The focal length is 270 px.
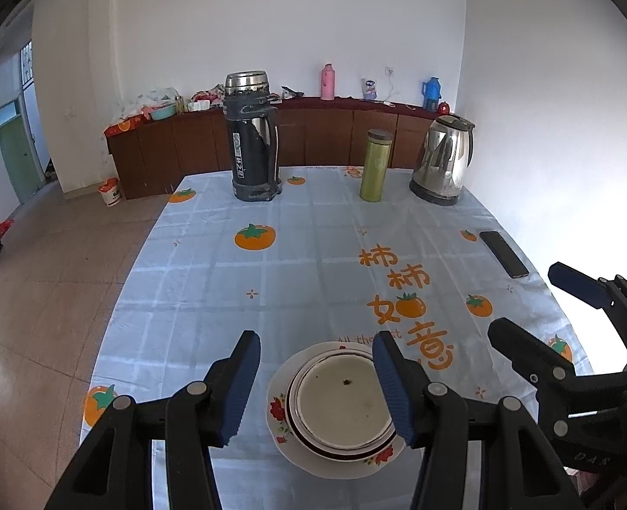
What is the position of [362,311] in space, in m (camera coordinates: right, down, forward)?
(0.081, 0.093, 0.427)

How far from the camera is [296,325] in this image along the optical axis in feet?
1.333

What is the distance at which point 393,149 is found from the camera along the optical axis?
2306mm

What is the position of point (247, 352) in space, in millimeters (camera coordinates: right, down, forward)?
(-28, 41, 106)

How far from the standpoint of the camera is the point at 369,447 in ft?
0.663

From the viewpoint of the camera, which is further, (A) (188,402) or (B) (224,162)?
(B) (224,162)

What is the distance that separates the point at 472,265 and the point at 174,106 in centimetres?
267.5

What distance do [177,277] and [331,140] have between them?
6.921 feet

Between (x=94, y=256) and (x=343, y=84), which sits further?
(x=343, y=84)

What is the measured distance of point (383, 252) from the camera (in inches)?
21.27

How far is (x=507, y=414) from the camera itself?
0.191 ft

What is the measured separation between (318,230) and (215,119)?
202.6cm

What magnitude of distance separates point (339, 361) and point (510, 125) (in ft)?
7.853

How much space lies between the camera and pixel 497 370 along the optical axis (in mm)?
330

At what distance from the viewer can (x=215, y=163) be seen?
2.294m

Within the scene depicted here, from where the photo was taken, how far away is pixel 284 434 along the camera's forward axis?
0.814 ft

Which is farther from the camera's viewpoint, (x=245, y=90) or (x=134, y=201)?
(x=134, y=201)

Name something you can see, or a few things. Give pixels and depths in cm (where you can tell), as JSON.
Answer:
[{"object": "cream bowl", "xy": [342, 403]}, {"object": "black phone", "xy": [504, 253], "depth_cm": 54.0}, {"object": "table", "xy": [312, 273], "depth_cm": 48.9}, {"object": "white flowered plate", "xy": [278, 409], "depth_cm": 27.1}, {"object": "green flask", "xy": [375, 165], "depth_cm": 62.7}, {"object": "steel kettle", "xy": [442, 160], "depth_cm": 65.0}]
